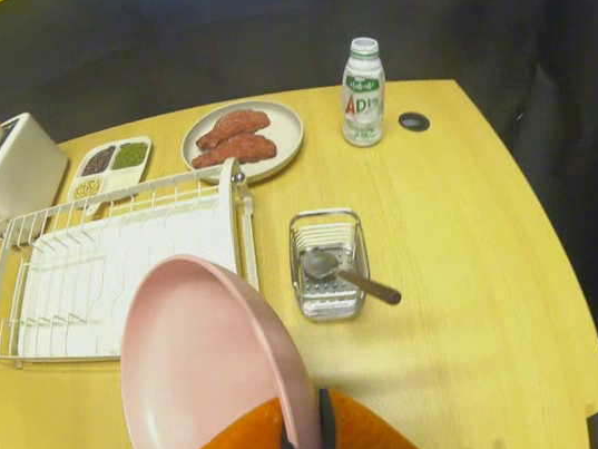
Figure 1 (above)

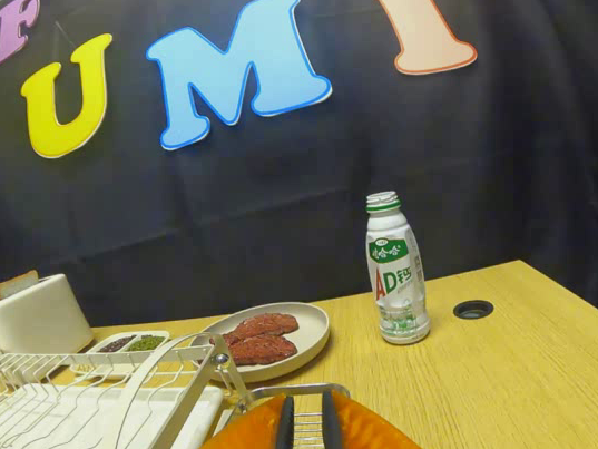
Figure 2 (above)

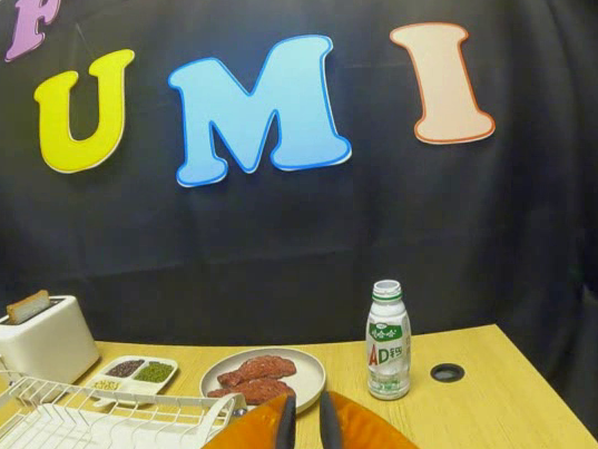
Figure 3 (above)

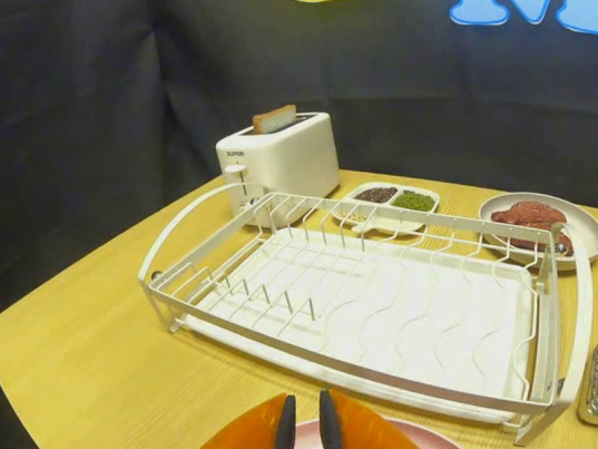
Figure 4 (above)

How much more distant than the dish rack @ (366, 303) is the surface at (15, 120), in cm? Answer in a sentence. The surface at (15, 120) is farther by 22.9 centimetres.
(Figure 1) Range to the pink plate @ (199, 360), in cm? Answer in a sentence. I'd say 19.3 centimetres.
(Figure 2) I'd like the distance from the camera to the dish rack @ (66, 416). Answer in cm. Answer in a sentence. I'd estimate 31.4 centimetres.
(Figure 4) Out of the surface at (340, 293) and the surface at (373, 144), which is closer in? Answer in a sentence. The surface at (340, 293) is nearer.
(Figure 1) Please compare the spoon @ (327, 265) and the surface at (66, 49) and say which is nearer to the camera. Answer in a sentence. It's the spoon @ (327, 265).
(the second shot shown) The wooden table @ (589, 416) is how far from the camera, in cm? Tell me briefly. Depth: 17.0 centimetres.
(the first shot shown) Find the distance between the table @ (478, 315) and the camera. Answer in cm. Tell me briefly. Estimated at 36.5 centimetres.
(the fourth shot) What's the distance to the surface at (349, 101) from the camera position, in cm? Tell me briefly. 73.8 centimetres from the camera.
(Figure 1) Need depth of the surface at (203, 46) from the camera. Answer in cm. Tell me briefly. Close to 59.4 centimetres.
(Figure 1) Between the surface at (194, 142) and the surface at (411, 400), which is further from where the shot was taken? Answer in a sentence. I think the surface at (194, 142).
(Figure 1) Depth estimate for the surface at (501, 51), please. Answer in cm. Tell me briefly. About 62.5 centimetres from the camera.
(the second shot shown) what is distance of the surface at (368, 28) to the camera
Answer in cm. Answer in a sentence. That's 57.7 centimetres.
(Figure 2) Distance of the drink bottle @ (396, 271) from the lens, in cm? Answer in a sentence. I'd say 38.3 centimetres.
